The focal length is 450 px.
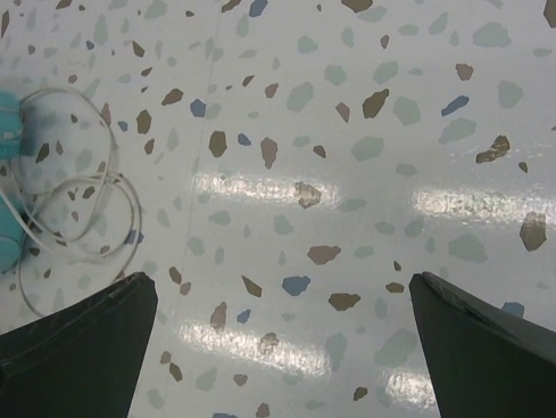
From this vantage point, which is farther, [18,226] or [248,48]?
[18,226]

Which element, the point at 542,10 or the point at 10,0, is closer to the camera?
the point at 542,10

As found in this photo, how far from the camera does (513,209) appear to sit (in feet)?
0.767

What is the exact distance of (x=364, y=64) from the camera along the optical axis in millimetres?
279

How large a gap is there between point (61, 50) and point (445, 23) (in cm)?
31.7

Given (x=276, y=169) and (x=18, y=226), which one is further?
(x=18, y=226)

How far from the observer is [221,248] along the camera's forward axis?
305mm

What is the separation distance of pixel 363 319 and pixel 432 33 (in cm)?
17.2

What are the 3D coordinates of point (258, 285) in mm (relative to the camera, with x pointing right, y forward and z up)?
(-12, 290, -50)

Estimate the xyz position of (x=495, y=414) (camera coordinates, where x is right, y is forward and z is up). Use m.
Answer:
(0.045, 0.089, -0.042)

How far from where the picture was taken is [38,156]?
392 millimetres

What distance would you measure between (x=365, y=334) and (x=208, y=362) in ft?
0.361

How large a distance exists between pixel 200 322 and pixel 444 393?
0.212 metres

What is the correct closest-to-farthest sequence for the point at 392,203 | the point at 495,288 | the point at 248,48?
the point at 495,288
the point at 392,203
the point at 248,48

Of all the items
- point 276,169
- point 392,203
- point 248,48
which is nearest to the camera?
point 392,203

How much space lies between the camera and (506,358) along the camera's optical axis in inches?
3.34

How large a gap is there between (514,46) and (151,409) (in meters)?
0.326

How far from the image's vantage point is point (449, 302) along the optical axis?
0.115 metres

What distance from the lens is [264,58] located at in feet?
1.015

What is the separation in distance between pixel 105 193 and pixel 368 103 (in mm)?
214

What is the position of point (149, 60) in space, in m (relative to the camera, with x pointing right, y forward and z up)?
(-0.100, 0.352, 0.114)

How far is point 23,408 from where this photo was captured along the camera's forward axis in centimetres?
7.5

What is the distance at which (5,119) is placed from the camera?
350 mm
